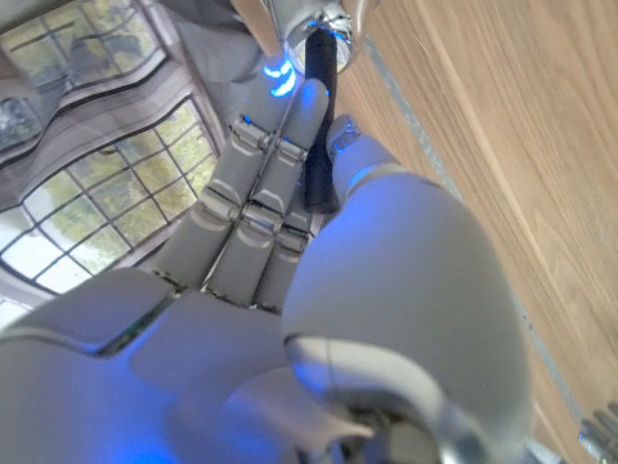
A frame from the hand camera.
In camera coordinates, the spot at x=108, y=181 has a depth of 44 centimetres.
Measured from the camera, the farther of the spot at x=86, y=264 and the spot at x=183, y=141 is the spot at x=183, y=141.
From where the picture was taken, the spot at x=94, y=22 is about 47 centimetres away.
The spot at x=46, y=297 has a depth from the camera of 44 centimetres.
